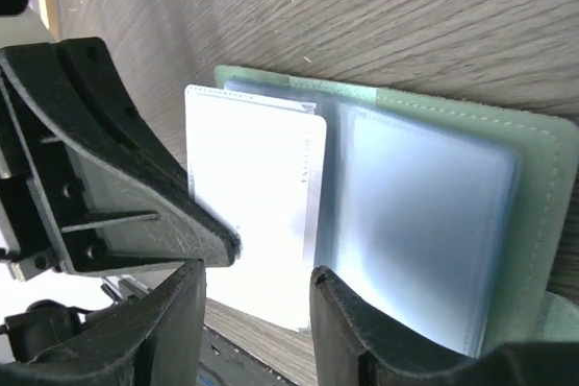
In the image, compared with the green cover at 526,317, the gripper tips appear higher.
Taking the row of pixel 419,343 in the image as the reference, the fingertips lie above it.
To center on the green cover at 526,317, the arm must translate right.
